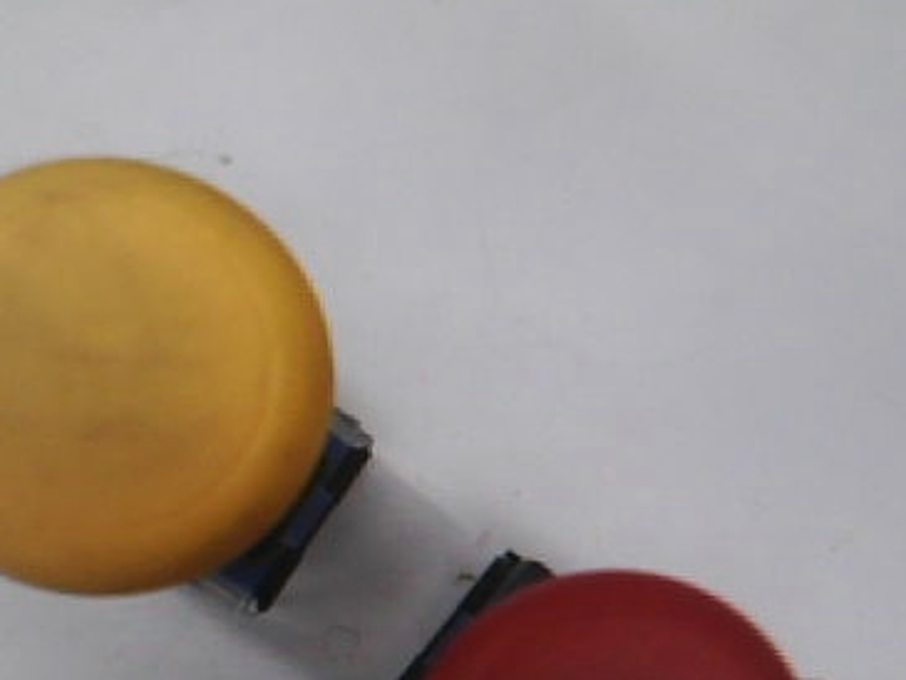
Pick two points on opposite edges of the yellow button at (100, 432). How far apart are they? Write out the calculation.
Real span ≈ 3.7 cm
Endpoints: (100, 160), (100, 591)
Apparent span = 591 − 160 = 431 px
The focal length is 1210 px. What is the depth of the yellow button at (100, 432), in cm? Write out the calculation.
Depth = focal length × real span / apparent span = 1210 × 3.7 / 431 = 10.4 cm
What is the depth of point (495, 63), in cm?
19.0
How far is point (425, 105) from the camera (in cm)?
18.8
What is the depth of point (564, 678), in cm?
10.7
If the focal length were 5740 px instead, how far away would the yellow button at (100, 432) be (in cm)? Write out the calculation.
Depth = focal length × real span / apparent span = 5740 × 3.7 / 431 = 49.3 cm
